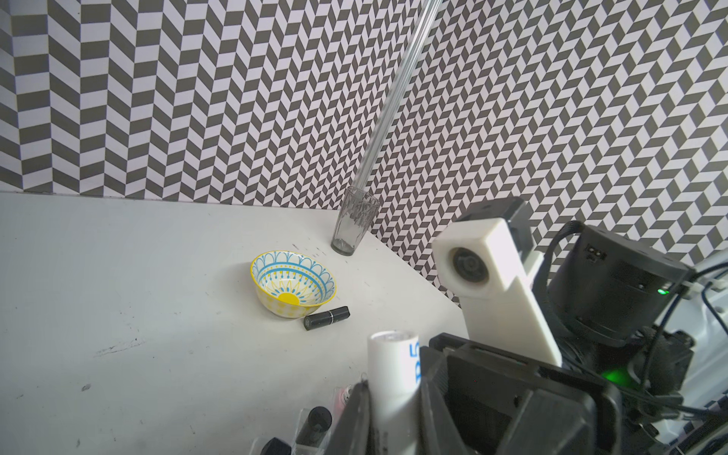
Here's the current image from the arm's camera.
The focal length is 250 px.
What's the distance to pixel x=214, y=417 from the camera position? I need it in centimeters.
24.0
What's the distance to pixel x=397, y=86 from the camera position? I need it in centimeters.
76.4
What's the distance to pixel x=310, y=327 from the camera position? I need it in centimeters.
37.5
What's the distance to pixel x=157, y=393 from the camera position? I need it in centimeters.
23.5
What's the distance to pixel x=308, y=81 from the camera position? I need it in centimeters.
57.7
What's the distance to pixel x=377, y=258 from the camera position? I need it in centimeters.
69.3
